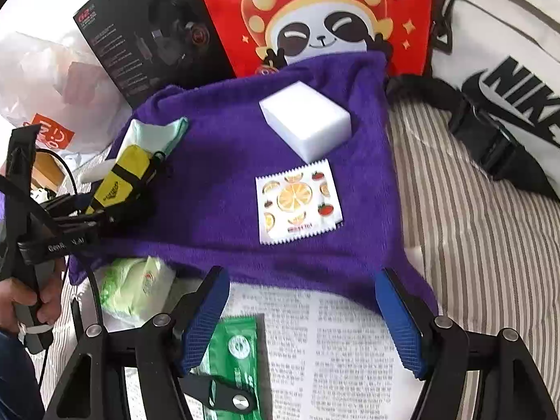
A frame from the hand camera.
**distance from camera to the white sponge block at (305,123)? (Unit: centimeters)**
19.8 centimeters

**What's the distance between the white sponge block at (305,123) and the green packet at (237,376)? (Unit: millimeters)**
200 millimeters

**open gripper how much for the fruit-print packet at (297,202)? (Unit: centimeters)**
6.5 centimeters

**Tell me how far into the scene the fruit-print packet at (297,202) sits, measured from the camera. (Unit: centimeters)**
19.3 centimeters

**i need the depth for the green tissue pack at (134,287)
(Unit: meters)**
0.147 meters

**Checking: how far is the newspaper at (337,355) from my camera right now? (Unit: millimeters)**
140 millimeters

